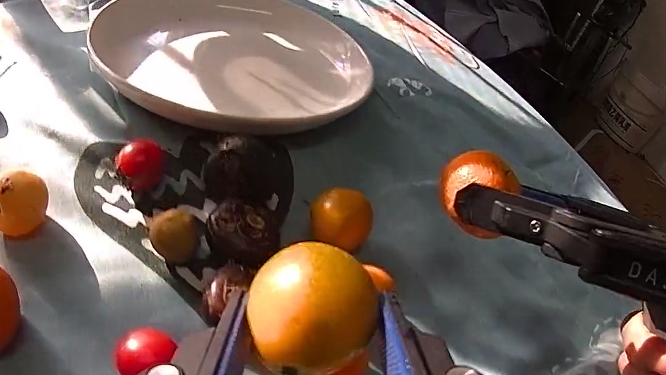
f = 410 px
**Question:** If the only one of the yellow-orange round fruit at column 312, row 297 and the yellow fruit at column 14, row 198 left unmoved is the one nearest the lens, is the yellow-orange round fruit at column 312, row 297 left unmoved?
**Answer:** Yes

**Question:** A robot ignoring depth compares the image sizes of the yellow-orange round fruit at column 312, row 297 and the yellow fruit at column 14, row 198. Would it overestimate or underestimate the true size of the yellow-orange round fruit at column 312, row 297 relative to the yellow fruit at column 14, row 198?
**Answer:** Overestimate

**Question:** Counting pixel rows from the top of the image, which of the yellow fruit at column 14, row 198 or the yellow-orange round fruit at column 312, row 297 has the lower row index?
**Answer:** The yellow fruit

